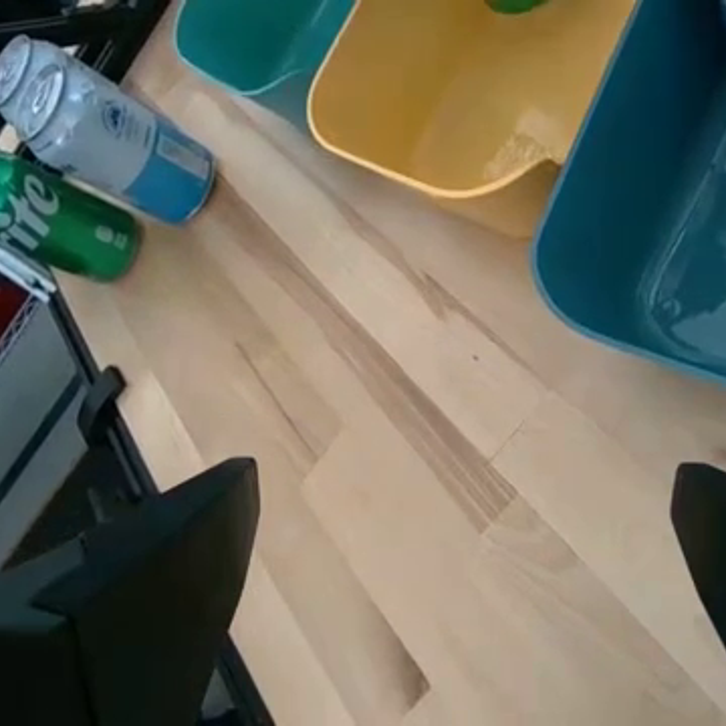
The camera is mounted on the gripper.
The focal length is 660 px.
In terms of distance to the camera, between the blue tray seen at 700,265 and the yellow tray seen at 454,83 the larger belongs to the yellow tray.
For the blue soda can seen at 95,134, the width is 6 centimeters.
